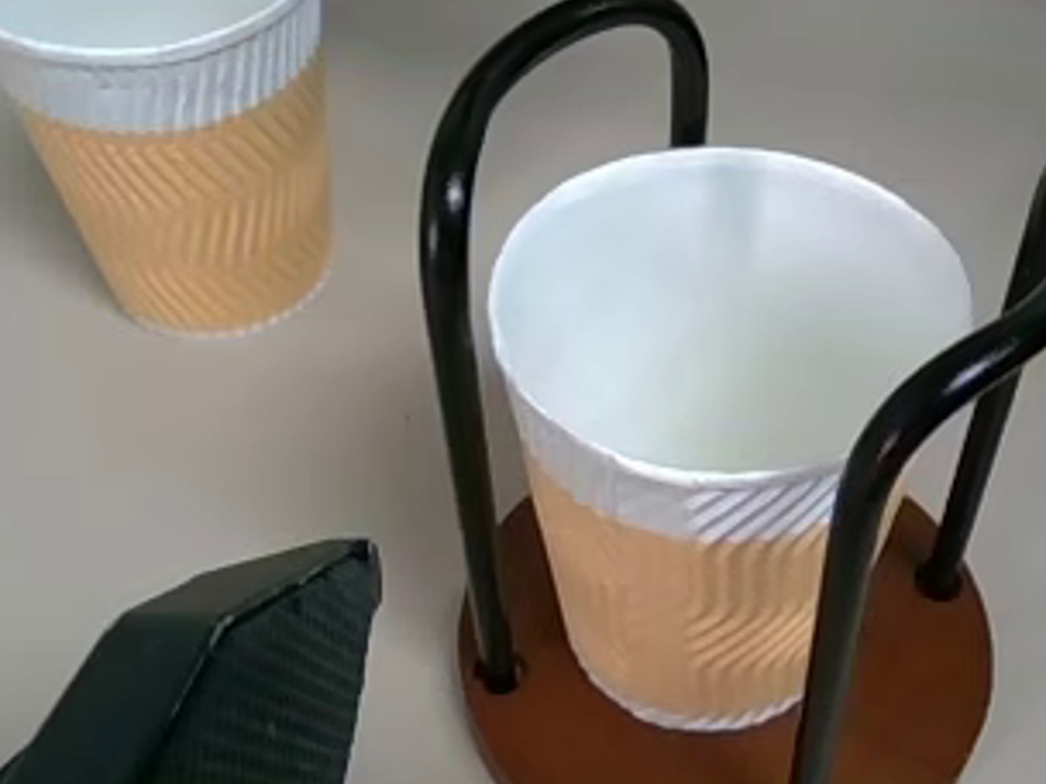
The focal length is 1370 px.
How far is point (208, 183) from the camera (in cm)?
28.5
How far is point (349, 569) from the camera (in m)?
0.100
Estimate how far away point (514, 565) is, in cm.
27.8
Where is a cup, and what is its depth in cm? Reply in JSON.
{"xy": [146, 1], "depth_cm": 31.0}
